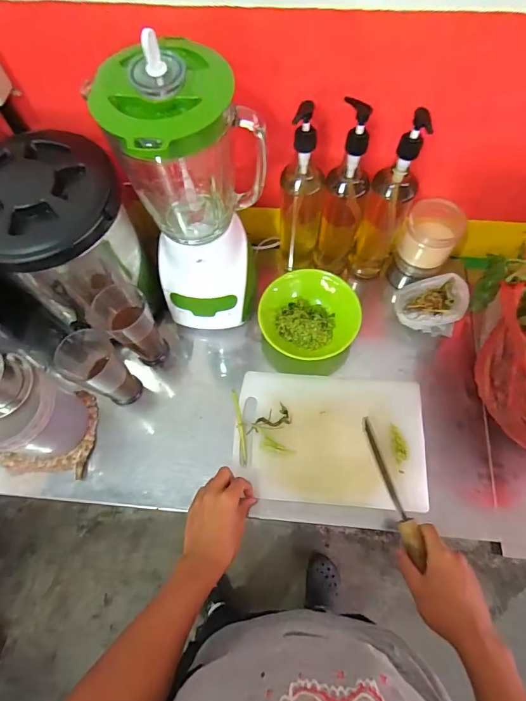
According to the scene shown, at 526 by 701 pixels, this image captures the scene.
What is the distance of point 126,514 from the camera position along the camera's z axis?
1318 millimetres

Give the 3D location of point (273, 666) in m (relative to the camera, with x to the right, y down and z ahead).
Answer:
(0.010, 0.293, 0.361)

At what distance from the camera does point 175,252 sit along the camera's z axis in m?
0.62

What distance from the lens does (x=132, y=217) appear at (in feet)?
2.03

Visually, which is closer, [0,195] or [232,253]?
[0,195]

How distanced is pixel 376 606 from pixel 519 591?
0.45m

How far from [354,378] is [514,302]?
26.6cm

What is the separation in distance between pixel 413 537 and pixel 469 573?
0.240 feet

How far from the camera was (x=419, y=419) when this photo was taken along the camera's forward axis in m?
0.62

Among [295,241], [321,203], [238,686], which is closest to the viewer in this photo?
[238,686]

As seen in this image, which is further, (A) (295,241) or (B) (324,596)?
(B) (324,596)

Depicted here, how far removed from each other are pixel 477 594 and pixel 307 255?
57.3 centimetres

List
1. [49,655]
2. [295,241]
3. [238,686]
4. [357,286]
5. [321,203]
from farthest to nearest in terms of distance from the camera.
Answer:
[49,655], [357,286], [295,241], [321,203], [238,686]

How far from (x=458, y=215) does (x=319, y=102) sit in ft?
0.91

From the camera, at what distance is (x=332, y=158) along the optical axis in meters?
0.59

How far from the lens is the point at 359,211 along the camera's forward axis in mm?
618

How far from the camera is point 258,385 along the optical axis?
67.3 centimetres

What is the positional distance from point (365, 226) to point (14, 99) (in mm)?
549

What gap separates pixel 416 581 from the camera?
50.3 cm

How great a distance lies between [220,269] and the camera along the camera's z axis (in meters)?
0.63

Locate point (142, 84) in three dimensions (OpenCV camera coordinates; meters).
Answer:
(-0.120, -0.265, 0.388)

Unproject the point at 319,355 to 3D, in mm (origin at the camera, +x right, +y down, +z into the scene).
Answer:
(98, 9, 681)
